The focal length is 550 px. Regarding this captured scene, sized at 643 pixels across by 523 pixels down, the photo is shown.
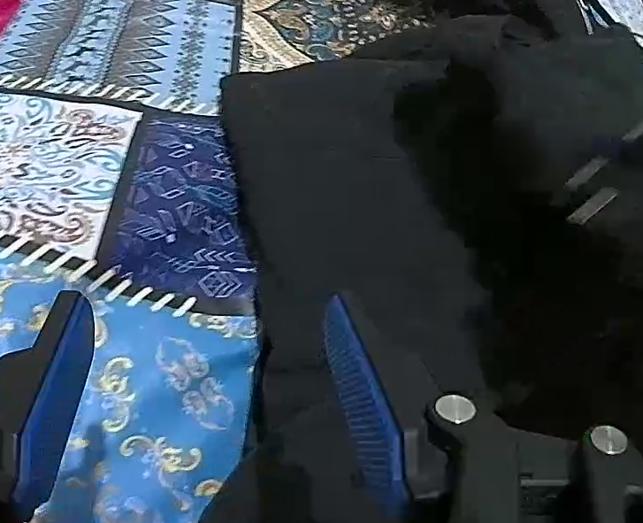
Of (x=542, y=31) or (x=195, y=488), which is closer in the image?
(x=195, y=488)

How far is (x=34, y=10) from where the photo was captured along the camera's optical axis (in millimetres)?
344

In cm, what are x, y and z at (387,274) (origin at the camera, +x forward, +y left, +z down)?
(23.6, -2.9, 0.6)

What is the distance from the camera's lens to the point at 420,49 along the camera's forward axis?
330 millimetres

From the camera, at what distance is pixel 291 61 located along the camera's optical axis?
1.244 ft

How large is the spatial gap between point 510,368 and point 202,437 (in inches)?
5.06

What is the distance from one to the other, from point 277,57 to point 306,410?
0.27 metres

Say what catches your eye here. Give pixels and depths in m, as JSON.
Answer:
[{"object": "large black zip jacket", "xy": [458, 163], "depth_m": 0.279}, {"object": "blue patchwork cover", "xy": [68, 163], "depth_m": 0.251}]

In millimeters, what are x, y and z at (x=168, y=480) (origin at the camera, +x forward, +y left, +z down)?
(194, 55, 87)

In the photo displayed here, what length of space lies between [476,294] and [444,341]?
3.0cm

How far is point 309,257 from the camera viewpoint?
0.774ft

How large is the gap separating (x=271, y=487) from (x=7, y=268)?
0.435 ft

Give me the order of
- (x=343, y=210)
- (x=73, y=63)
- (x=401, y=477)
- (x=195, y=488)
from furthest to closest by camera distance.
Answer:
(x=73, y=63)
(x=343, y=210)
(x=195, y=488)
(x=401, y=477)

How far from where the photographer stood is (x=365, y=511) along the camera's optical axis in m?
0.17

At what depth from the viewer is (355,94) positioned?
308 mm

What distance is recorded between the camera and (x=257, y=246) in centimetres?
24.0

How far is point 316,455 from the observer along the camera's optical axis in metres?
0.19

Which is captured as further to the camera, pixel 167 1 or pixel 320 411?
pixel 167 1
